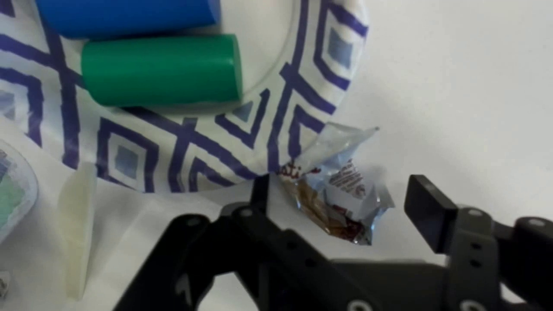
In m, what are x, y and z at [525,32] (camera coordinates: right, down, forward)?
(0.118, -0.060, 0.152)

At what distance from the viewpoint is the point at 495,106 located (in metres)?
0.168

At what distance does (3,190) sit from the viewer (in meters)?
0.159

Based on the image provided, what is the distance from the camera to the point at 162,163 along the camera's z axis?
0.470 feet

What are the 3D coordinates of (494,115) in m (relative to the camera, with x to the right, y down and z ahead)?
(0.116, -0.022, 0.170)

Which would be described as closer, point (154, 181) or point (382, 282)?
point (382, 282)

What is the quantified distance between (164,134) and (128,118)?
18mm

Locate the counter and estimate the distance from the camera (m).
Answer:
(466, 94), 0.165 m

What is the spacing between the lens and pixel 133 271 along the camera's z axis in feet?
0.719

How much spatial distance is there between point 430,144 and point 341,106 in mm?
56

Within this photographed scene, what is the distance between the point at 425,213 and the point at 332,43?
85mm

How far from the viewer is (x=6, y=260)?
0.213 metres

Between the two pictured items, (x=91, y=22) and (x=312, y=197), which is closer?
(x=91, y=22)

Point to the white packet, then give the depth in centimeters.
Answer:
(339, 194), 16.7 centimeters

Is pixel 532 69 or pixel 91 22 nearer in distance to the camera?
pixel 91 22

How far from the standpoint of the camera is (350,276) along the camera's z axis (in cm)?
8.7

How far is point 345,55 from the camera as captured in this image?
12.2cm

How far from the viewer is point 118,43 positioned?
0.132 m

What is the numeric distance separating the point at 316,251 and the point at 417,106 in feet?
0.368
